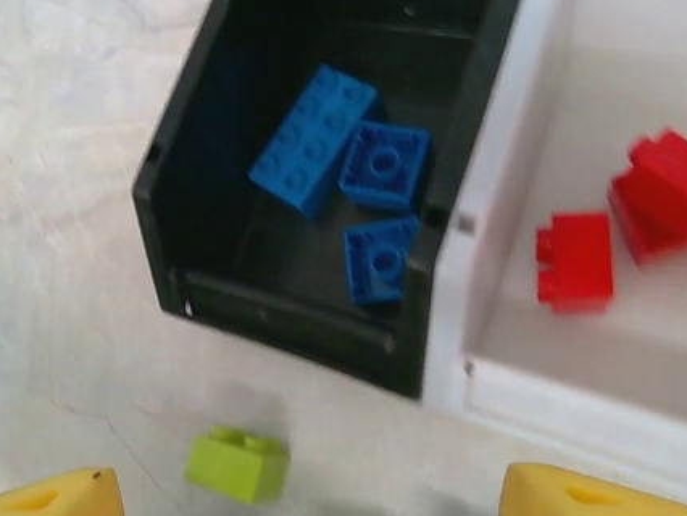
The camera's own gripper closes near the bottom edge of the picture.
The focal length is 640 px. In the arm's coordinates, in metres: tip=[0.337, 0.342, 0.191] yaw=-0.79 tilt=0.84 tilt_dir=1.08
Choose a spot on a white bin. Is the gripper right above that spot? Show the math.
White bin: at (500, 176)
Where the gripper would land: (449, 485)
Offset right in the picture ~ 0.033 m
Offset up in the picture ~ 0.091 m
Picture right, in the arm's axes = (cos(yaw), sin(yaw)) = (cos(-0.79), sin(-0.79)) = (0.704, -0.710)
Picture up, in the arm's axes = (-sin(yaw), cos(yaw)) = (0.710, 0.704)
Move = offset right * picture right + offset up * picture up = 0.033 * (0.704, -0.710) + 0.091 * (0.710, 0.704) = (0.088, 0.041) m
Target = tip + move = (0.337, 0.342) + (0.088, 0.041) = (0.425, 0.383) m
Distance to move = sqrt(0.088**2 + 0.041**2) = 0.097 m
Lined up (within 0.02 m)? 0.097 >= 0.02, so no
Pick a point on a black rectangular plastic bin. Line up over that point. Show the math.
Black rectangular plastic bin: at (194, 145)
Where the gripper would land: (449, 485)
Offset right in the picture ~ -0.083 m
Offset up in the picture ~ 0.131 m
Picture right, in the arm's axes = (cos(yaw), sin(yaw)) = (cos(-0.79), sin(-0.79)) = (0.704, -0.710)
Picture up, in the arm's axes = (-sin(yaw), cos(yaw)) = (0.710, 0.704)
Move = offset right * picture right + offset up * picture up = -0.083 * (0.704, -0.710) + 0.131 * (0.710, 0.704) = (0.035, 0.151) m
Target = tip + move = (0.337, 0.342) + (0.035, 0.151) = (0.372, 0.493) m
Distance to move = sqrt(0.035**2 + 0.151**2) = 0.155 m
Lined up before the move (within 0.02 m)? 0.155 >= 0.02, so no
